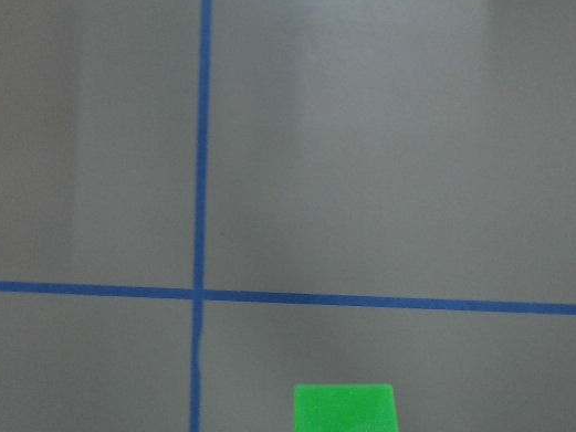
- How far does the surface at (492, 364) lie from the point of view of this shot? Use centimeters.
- It's roughly 46.6 cm from the lens.
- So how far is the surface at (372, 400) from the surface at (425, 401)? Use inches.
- Around 13.2 in.
